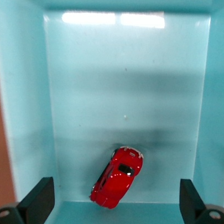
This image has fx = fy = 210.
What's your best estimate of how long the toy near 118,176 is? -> 10.0cm.
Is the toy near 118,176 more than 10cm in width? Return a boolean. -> False
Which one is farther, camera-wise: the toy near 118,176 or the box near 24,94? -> The toy is more distant.
